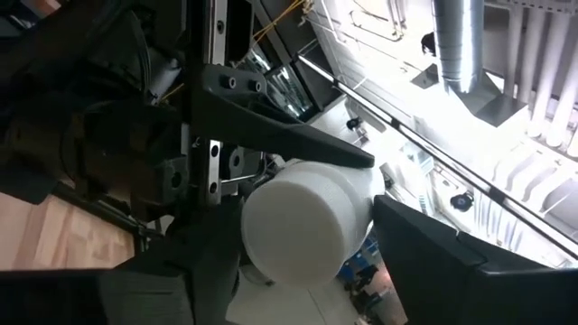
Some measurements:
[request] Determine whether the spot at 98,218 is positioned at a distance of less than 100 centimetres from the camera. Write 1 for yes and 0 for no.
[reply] 1
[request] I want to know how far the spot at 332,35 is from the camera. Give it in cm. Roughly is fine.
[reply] 438 centimetres
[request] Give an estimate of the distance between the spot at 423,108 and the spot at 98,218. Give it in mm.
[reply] 3304 millimetres
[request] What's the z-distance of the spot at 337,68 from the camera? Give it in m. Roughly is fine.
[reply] 4.79 metres
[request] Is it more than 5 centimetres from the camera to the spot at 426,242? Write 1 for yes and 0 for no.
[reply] 1
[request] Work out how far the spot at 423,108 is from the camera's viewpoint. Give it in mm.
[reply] 3218 millimetres
